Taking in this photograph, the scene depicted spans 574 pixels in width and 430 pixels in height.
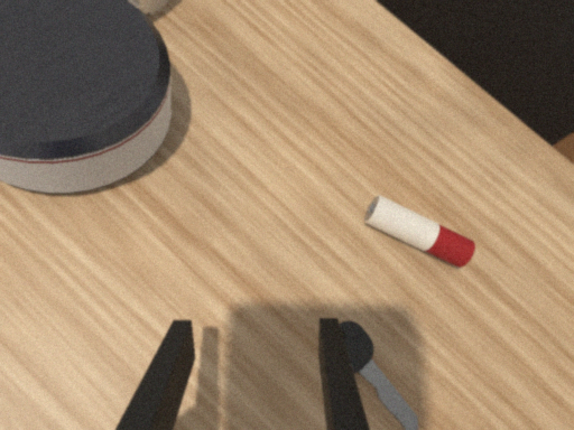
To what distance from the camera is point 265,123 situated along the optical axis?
0.656 ft

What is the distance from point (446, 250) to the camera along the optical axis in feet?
0.601

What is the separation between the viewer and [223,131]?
192 millimetres

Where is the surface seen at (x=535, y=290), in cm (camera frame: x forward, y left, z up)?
(20.1, -12.3, -3.8)

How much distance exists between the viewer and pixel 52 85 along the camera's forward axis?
141 mm

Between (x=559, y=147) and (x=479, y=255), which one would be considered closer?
(x=479, y=255)

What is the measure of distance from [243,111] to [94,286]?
0.104m

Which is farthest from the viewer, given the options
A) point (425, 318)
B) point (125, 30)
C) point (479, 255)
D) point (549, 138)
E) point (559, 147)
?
point (559, 147)

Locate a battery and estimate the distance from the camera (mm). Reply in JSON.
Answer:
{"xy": [419, 231], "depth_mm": 182}

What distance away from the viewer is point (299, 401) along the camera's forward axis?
15.4 centimetres

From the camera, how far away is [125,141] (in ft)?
0.481

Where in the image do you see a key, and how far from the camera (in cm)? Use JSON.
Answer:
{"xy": [373, 374], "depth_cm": 16.3}

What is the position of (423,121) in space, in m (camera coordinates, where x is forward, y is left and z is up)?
(0.227, -0.076, 0.052)

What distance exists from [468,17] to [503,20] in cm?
4.6

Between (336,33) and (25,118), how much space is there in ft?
0.565

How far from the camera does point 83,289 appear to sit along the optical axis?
0.495 ft

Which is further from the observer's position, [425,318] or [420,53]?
[420,53]

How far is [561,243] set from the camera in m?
0.217

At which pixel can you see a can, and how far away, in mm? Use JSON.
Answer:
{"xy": [80, 93], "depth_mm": 143}

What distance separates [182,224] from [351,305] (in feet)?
0.262
